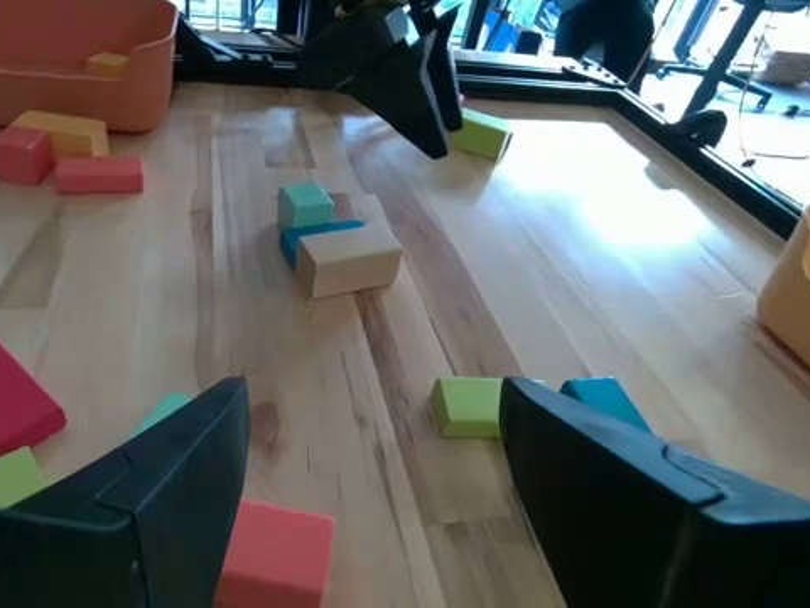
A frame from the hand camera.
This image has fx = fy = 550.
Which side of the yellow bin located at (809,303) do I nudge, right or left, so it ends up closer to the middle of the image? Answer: Right
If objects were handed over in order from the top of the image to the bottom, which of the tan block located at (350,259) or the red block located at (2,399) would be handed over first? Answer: The tan block
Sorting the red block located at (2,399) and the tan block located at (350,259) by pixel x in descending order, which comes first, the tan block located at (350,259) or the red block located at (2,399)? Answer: The tan block
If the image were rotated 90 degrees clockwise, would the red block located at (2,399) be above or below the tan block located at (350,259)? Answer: Above
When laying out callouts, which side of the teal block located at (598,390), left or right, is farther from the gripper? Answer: Right
